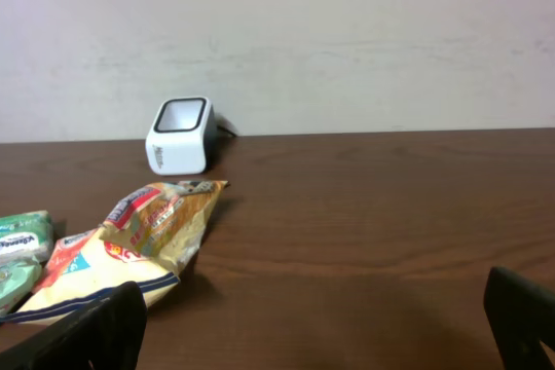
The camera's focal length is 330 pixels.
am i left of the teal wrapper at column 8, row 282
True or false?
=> False.
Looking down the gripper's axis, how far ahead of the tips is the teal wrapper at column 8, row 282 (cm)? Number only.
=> 15.1
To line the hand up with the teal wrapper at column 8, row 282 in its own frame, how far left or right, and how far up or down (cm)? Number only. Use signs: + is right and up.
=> (-25.8, -12.5)
